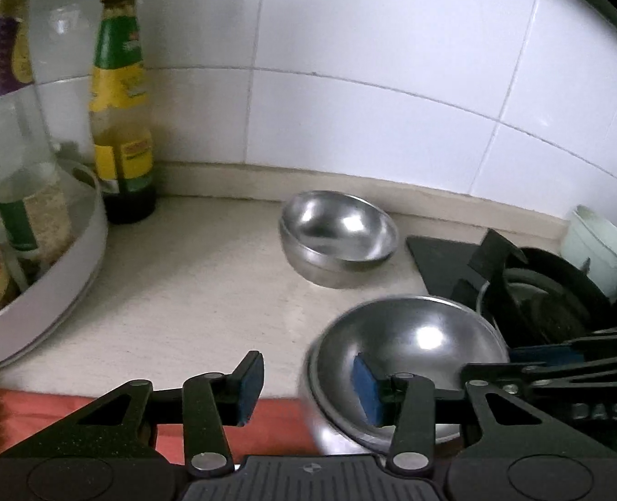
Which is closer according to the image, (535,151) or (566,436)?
(566,436)

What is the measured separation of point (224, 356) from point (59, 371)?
139 millimetres

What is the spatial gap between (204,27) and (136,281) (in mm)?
276

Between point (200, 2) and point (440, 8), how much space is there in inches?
10.38

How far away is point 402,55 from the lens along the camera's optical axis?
1.115ft

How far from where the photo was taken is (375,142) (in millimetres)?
410

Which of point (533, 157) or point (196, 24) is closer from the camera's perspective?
point (196, 24)

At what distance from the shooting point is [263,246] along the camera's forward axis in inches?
14.33

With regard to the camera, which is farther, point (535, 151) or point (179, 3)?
point (535, 151)

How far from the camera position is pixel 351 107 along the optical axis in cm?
37.8

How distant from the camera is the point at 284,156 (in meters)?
0.41

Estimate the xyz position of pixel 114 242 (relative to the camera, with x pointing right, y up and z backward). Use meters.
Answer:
(-0.209, 0.012, -0.328)

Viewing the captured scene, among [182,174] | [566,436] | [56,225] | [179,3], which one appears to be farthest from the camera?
[182,174]

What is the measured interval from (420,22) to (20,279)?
1.541 ft

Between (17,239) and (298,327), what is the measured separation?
0.807 ft

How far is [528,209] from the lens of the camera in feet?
1.58

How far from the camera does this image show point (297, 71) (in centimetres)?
34.8

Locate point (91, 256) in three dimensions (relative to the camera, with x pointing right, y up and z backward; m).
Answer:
(-0.196, -0.002, -0.267)

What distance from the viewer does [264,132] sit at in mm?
391

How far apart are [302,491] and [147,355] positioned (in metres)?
0.23

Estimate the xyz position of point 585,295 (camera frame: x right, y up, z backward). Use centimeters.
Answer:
(34.7, -4.8, -32.3)

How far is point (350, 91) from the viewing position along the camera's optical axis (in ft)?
1.20

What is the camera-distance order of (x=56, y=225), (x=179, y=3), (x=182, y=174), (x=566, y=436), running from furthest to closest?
(x=182, y=174) > (x=179, y=3) > (x=56, y=225) > (x=566, y=436)
